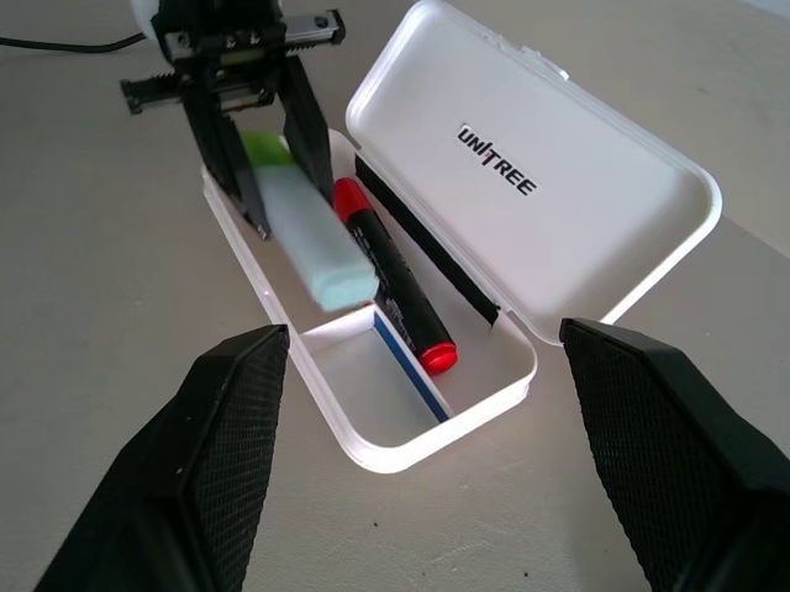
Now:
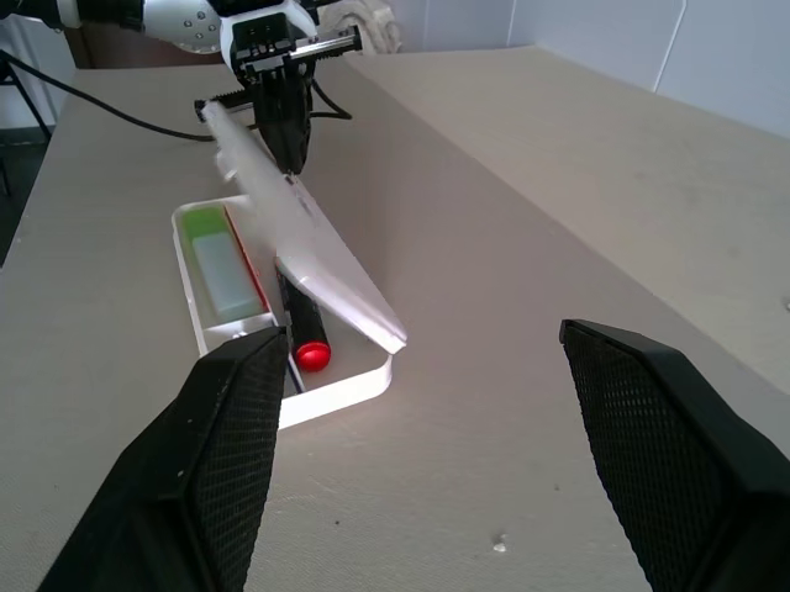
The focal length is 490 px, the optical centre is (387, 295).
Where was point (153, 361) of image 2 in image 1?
hidden
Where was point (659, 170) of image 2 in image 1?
[720, 81]
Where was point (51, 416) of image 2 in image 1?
hidden
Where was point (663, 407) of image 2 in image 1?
on the gripper
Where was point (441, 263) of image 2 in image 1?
hidden
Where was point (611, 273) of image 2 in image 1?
hidden
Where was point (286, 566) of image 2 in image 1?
out of view
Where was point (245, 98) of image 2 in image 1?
moved
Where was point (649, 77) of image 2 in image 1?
out of view
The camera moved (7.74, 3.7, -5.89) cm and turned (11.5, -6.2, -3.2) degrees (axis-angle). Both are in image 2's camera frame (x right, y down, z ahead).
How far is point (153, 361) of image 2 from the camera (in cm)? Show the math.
Same point in image 1: hidden, so can't triangulate
Depth: about 26.1 cm
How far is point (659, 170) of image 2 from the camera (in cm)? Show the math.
Same point in image 1: (720, 81)
Lens distortion: small
Corrected for the turn = (720, 81) rotated by (-11.5, 6.2, 3.2) degrees = (788, 198)
Shift in x = 788 - 659 = 129 px
Pixels from centre = 788 - 387 = 401 px
Depth = (focal length * move right - pixels from centre * move ahead) / shift = (490 * 7.74 - 401 * (-5.89)) / 129 = (3792.6 - (-2361.89)) / 129 = 6154.49 / 129 = 47.7 cm
